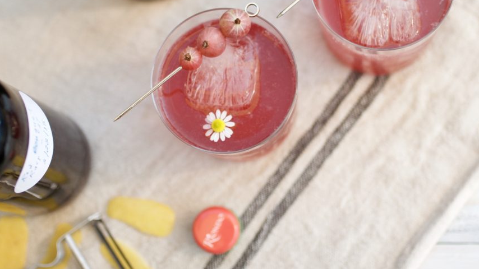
est. distance pixel [15, 3] to the cocktail pick at [208, 44]	0.175 metres
the cocktail pick at [208, 44] range from camera	0.456 metres
the red bottle cap at [216, 230]–pixel [184, 5] distance	0.153 metres
viewer distance to the red bottle cap at [216, 230]	0.499 metres
pixel [15, 3] depth from viewpoint	0.554 metres
